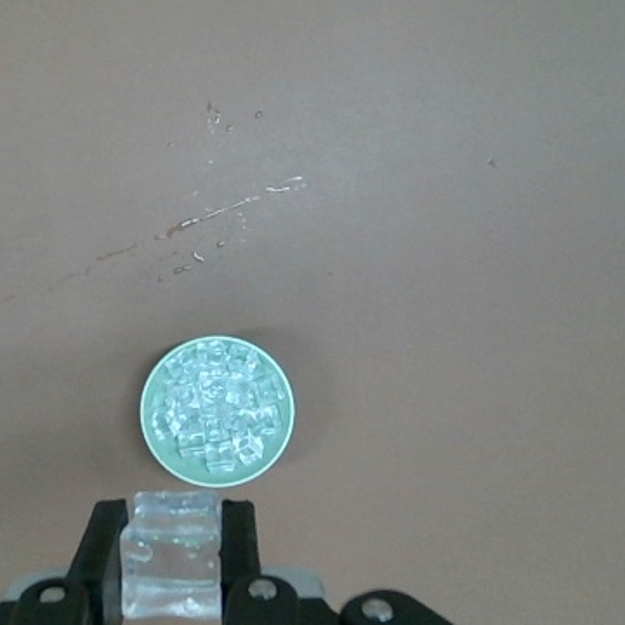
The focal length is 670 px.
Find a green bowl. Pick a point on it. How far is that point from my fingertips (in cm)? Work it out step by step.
Where the fingertips would meet: at (173, 537), depth: about 16.4 cm
Green bowl: at (216, 401), depth: about 60.5 cm
Ahead = object depth - fingertip depth = 60.5 - 16.4 = 44.1 cm
Right of the fingertips: about 1.0 cm
Down from the fingertips: about 3.8 cm
Straight-line distance = sqrt(ahead^2 + right^2 + down^2) = sqrt(44.1^2 + 1.0^2 + 3.8^2) = 44.3 cm
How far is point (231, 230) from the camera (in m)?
0.63
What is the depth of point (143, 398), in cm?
58.4
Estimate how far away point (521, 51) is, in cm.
61.6
